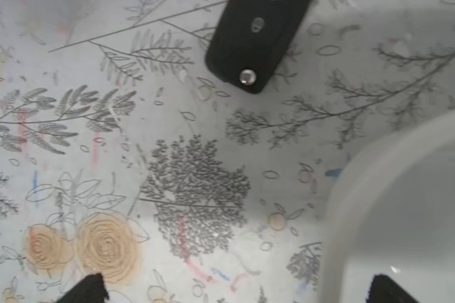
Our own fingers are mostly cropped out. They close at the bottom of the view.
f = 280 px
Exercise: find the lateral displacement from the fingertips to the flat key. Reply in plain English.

To be in line with the flat key, the fingertips should slide 1.2 cm right.

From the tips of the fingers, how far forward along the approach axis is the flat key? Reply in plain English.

Measured along the approach axis, the fingertips are short of the flat key by 6.7 cm.

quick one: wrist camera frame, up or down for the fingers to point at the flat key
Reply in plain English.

To point straight at the flat key, the robot's hand shifts in its camera picture up.

